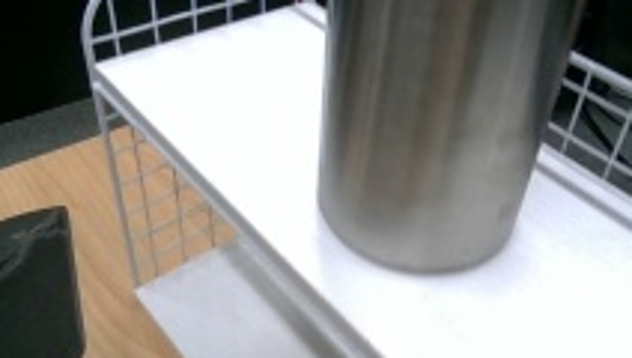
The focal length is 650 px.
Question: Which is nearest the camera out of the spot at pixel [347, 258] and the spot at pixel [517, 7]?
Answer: spot at pixel [517, 7]

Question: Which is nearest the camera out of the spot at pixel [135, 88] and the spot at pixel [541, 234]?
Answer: spot at pixel [541, 234]

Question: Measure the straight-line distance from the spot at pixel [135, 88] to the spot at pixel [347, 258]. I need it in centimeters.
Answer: 15.8

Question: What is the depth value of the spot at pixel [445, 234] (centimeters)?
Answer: 23.5

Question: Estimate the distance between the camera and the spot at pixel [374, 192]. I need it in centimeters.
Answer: 23.2

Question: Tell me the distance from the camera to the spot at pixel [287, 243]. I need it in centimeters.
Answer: 25.9

